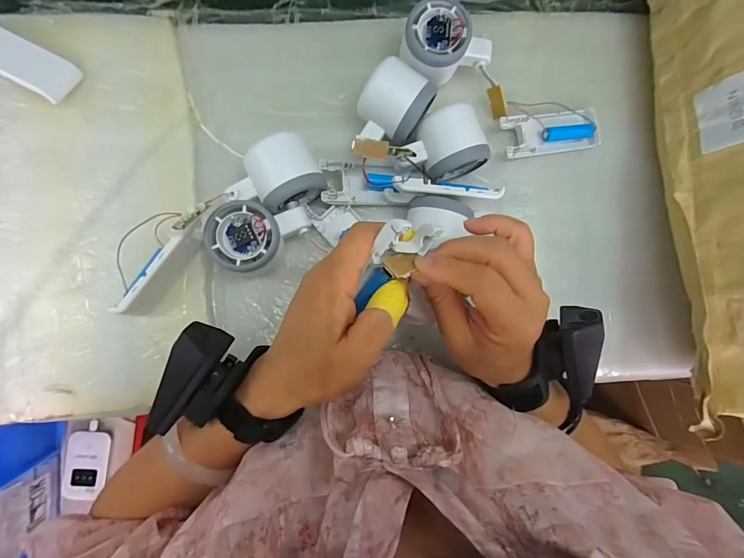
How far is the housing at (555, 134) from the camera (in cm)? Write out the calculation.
Endpoints: (500, 127), (595, 115)
Physical size ≈ 9.6 cm
Size in pixels = sqrt((595 - 500)^2 + (127 - 115)^2) = 96 px
Focal length ≈ 390 px
Depth = focal length * physical size / size in pixels = 390 * 9.6 / 96 = 39.0 cm
